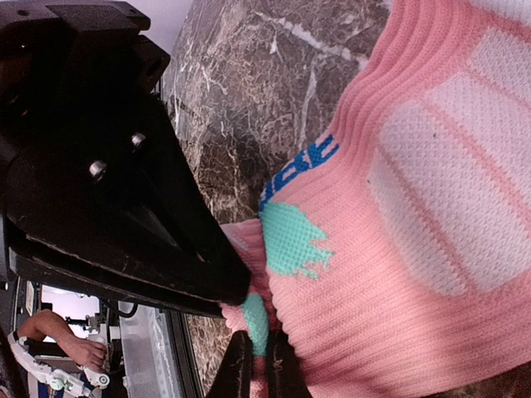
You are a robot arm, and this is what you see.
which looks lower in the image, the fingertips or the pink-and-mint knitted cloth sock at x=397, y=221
the fingertips
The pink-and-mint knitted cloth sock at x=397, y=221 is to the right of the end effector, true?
yes
